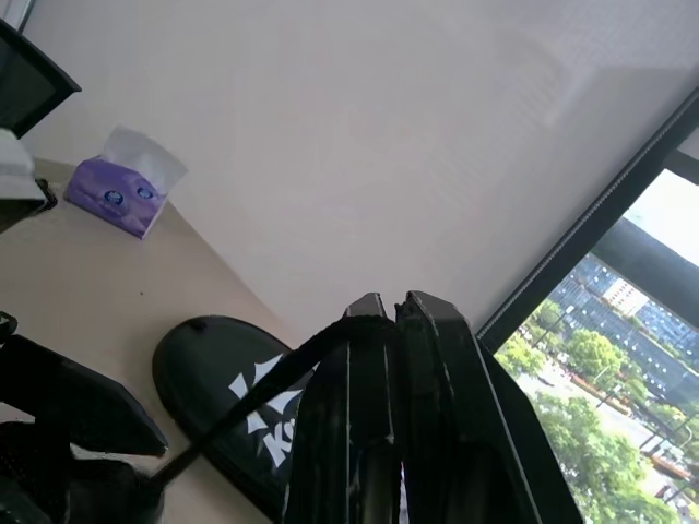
Input: How far from the camera would you say the point at <448, 335> is in centimeters? Answer in a sentence.
Output: The distance from the camera to the point at <448, 335> is 7.3 cm.
Input: Looking at this photo, what's the depth of the point at <442, 209> in centimeters? Answer in a sentence.
Output: The distance between the lens and the point at <442, 209> is 83.7 cm.
Input: For the log: distance between the point at <655, 22> and the point at <263, 336> in centimeters? Answer in a sentence.
Output: In the real scene, the point at <655, 22> and the point at <263, 336> are separated by 90.7 cm, point to point.
